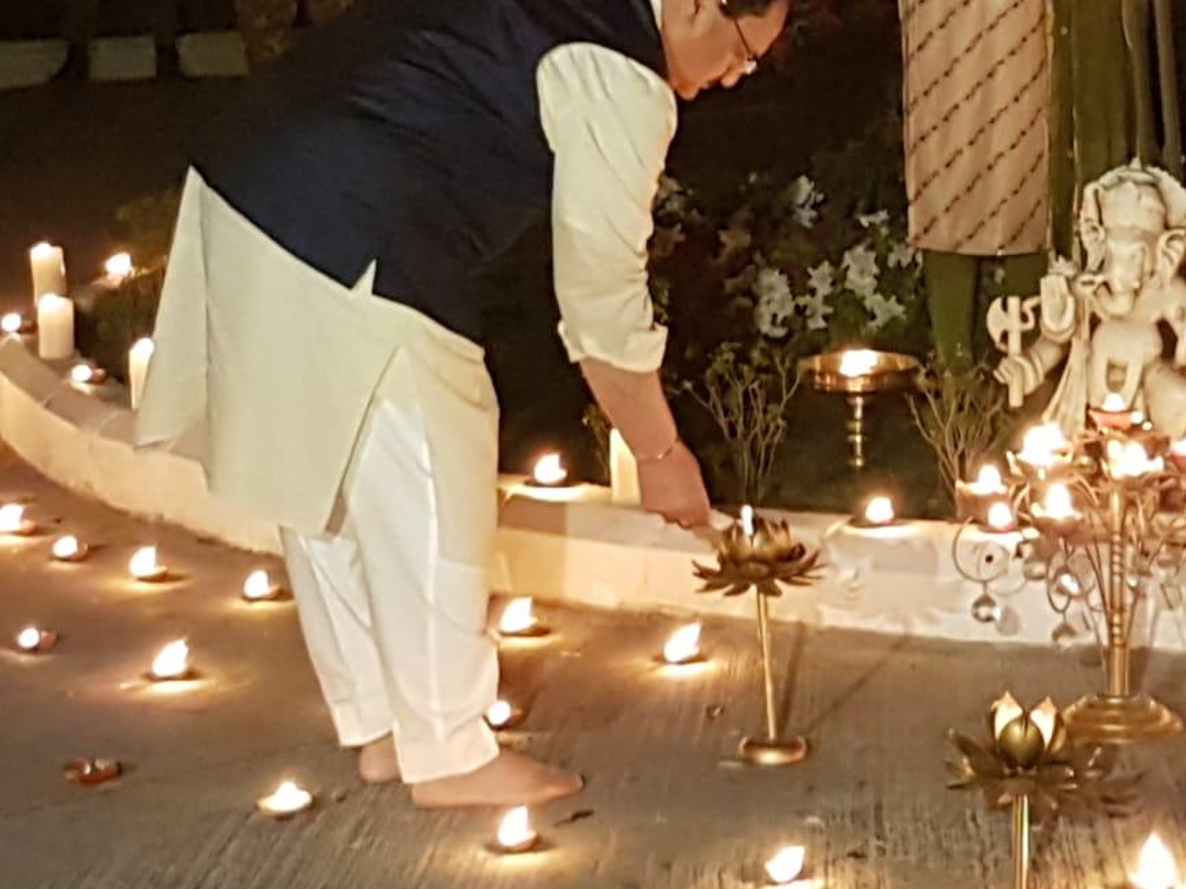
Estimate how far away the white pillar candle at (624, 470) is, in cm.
515.2
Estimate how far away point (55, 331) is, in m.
6.520
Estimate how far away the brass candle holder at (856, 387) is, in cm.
539.5
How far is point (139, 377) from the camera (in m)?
5.785
